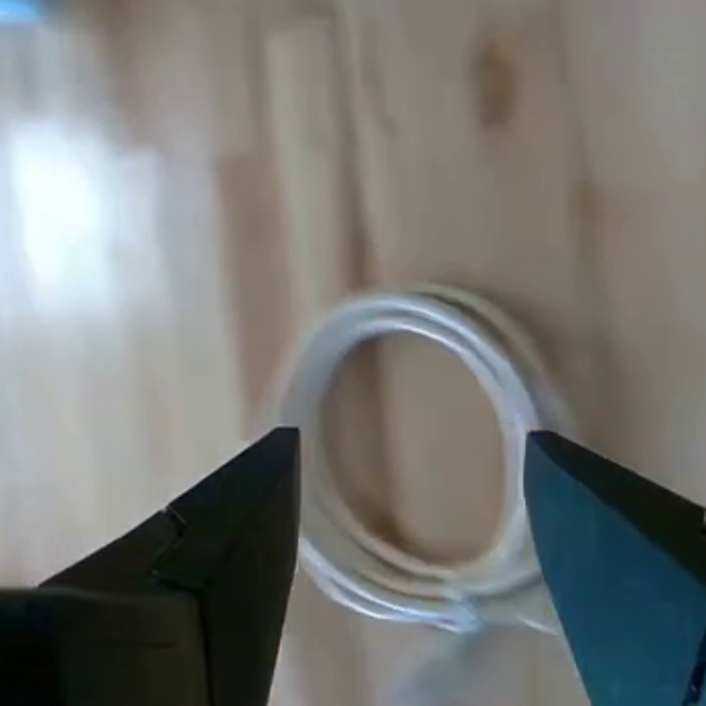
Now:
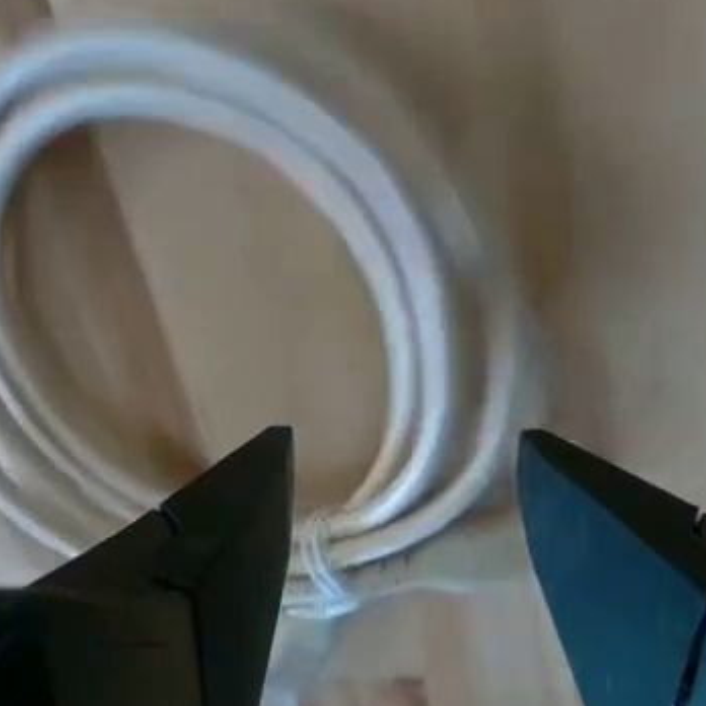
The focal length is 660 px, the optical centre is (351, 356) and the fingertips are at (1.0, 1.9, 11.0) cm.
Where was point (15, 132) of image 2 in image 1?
[342, 340]
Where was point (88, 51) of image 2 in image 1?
[381, 301]
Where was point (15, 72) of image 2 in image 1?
[349, 309]
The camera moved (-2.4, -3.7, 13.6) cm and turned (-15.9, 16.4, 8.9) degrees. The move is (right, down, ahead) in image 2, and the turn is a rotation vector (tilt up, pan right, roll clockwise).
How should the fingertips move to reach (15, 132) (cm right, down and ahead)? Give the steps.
Same point in image 1: (342, 340)
Lens distortion: small
With the camera's turn undone = (342, 340) rotated by (15.9, -16.4, -8.9) degrees = (123, 162)
Disparity in x = 123 − 15 = 108 px
Pixels from centre = 123 − 351 = -228 px
Depth = (focal length × move right − pixels from centre × move ahead) ÷ disparity = (660 × (-2.4) − (-228) × 13.6) ÷ 108 = (-1584 − (-3100.8)) ÷ 108 = 1516.8 ÷ 108 = 14.0 cm
Right of the camera = (x − centre x) × depth ÷ focal length = (15 − 351) × 14.0 ÷ 660 = -7.1 cm
Down from the camera = (y − centre y) × depth ÷ focal length = (132 − 356) × 14.0 ÷ 660 = -4.8 cm
Offset = (right, down, depth) − fingertips = (-7.1, -4.8, 14.0) − (1.0, 1.9, 11.0) = (-8.1, -6.7, 3.0) cm
Between the fingers? no
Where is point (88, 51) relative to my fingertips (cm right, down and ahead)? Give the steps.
Same point in image 1: (381, 301)
Lens distortion: small
With the camera's turn undone = (381, 301) rotated by (15.9, -16.4, -8.9) degrees = (159, 113)
Disparity in x = 159 − 88 = 71 px
Pixels from centre = 159 − 351 = -192 px
Depth = (focal length × move right − pixels from centre × move ahead) ÷ disparity = (660 × (-2.4) − (-192) × 13.6) ÷ 71 = (-1584 − (-2611.2)) ÷ 71 = 1027.2 ÷ 71 = 14.5 cm
Right of the camera ≈ -5.9 cm
Down from the camera ≈ -6.8 cm
Offset = (right, down, depth) − fingertips = (-5.9, -6.8, 14.5) − (1.0, 1.9, 11.0) = (-6.9, -8.7, 3.5) cm
Between the fingers? no
